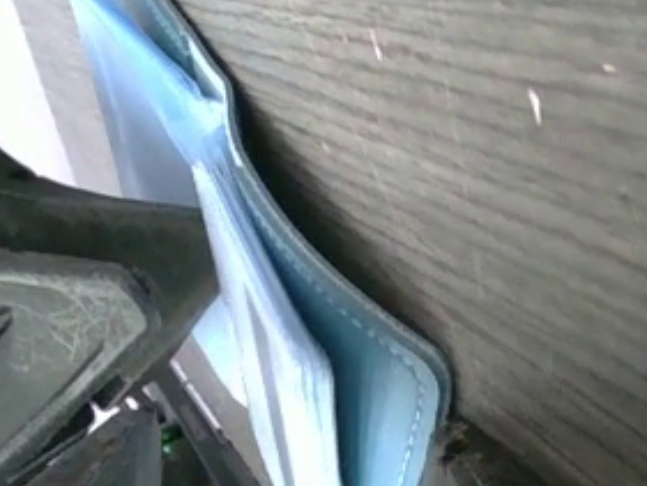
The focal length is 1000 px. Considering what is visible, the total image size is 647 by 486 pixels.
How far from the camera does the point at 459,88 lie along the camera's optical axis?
0.110 m

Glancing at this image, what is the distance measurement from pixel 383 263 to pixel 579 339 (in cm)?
5.1

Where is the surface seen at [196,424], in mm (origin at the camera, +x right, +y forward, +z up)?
(-52, 408, -76)

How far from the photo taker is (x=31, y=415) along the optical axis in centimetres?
21.2

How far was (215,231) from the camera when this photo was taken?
19.3cm

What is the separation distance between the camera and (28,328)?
0.206m

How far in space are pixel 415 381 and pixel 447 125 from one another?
0.138ft

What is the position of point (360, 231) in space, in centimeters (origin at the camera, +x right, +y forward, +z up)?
(0.6, 15.5, 0.2)

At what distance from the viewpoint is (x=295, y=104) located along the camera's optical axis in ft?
0.541

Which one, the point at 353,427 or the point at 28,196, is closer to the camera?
the point at 353,427

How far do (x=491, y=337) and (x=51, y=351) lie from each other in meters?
0.111

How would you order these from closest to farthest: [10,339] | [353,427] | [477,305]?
[477,305] < [353,427] < [10,339]

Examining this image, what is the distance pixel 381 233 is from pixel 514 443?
0.037 m

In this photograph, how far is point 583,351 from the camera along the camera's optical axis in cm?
10.4

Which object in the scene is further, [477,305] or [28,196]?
[28,196]

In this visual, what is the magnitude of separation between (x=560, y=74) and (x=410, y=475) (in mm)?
74

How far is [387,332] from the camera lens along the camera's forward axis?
0.475ft

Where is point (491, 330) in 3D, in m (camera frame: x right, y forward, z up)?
(0.021, 0.124, -0.011)

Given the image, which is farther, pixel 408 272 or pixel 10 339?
pixel 10 339

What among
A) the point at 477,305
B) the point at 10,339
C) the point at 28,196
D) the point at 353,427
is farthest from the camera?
the point at 28,196

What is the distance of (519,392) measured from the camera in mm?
122

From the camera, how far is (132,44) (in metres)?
0.226
